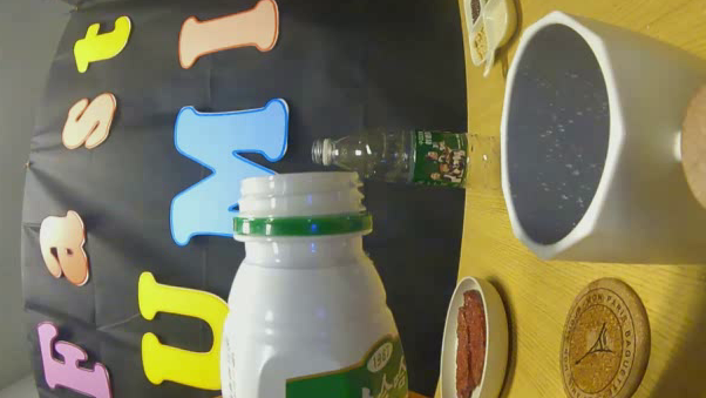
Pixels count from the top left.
**am i right that the small dish at x=474, y=349 is further from camera than the surface at x=122, y=234
1) No
2) Yes**
1) No

**Which one is more in the foreground, the surface at x=372, y=297 or the coaster at x=604, y=345?
1) the surface at x=372, y=297
2) the coaster at x=604, y=345**
1) the surface at x=372, y=297

**Guess how far the surface at x=303, y=318 is from the lens.
1) 2.4 centimeters
2) 5.7 centimeters
3) 3.7 centimeters
4) 8.9 centimeters**
4) 8.9 centimeters

**Which is nearest the camera out of the surface at x=252, y=95 and the surface at x=306, y=371?
1) the surface at x=252, y=95
2) the surface at x=306, y=371**
2) the surface at x=306, y=371

**Need depth of the surface at x=537, y=364 from the camera.
1) 23.4 centimeters
2) 15.7 centimeters**
1) 23.4 centimeters

**how far apart the surface at x=122, y=234 and the small dish at x=474, y=349
1) 214.2 centimeters
2) 136.8 centimeters
3) 87.4 centimeters**
3) 87.4 centimeters

